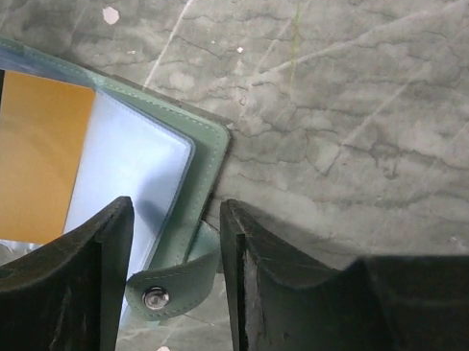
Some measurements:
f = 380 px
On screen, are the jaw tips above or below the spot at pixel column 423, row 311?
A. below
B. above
B.

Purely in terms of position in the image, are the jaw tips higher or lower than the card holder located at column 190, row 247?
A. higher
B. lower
A.

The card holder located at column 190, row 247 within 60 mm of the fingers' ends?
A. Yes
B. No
A.

